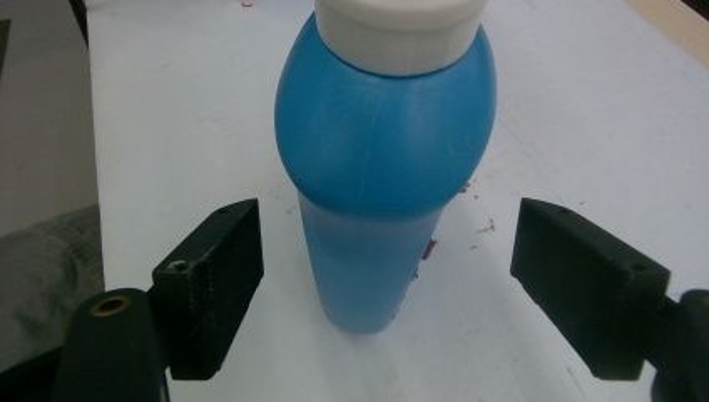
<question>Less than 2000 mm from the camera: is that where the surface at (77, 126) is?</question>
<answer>yes</answer>
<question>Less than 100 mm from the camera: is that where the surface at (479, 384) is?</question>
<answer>no</answer>
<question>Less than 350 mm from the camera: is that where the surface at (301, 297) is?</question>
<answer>yes</answer>
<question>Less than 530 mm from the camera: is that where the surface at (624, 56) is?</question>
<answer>yes</answer>
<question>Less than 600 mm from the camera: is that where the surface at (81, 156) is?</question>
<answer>no</answer>
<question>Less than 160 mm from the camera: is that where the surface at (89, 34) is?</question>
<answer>no</answer>
